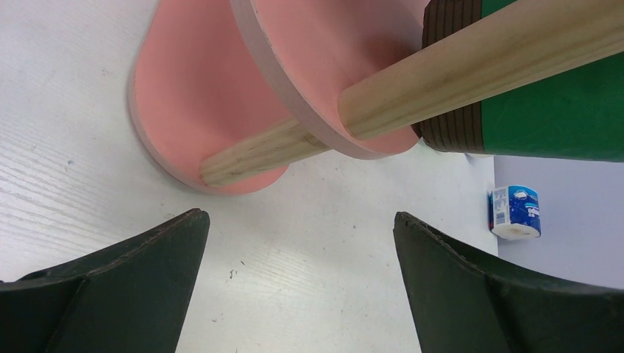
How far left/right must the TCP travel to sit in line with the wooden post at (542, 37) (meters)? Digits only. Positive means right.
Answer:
0.083
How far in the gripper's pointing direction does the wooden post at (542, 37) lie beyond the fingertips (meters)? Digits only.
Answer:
0.023
